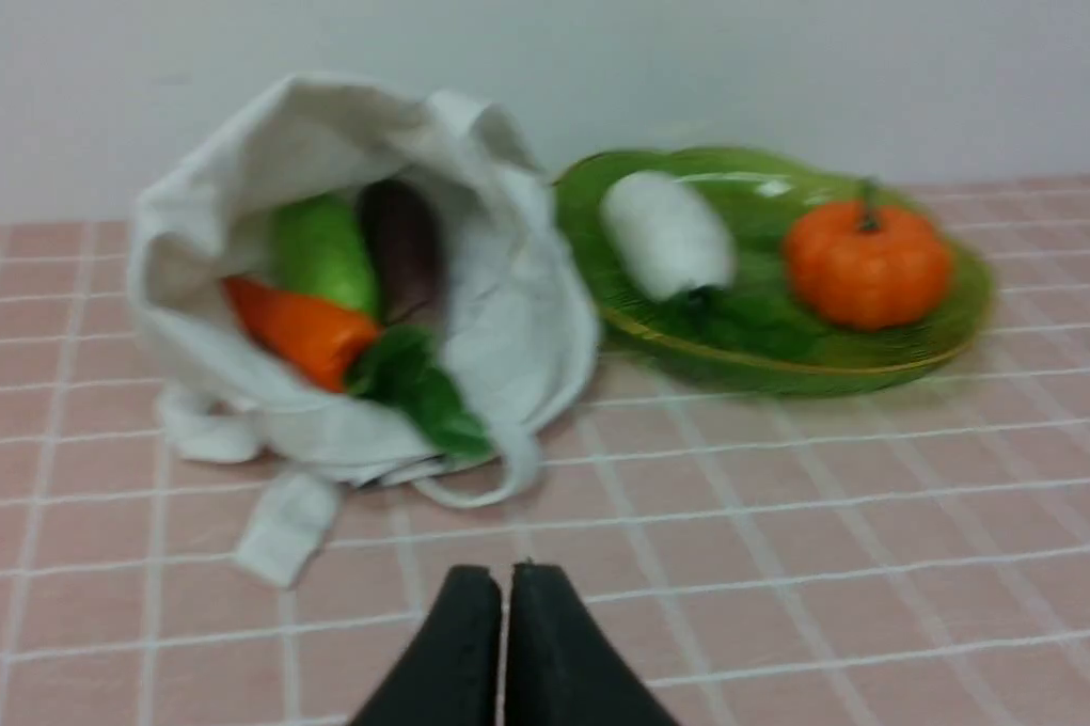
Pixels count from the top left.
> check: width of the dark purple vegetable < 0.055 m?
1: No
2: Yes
2
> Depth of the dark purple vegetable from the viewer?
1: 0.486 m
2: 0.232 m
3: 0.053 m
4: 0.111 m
1
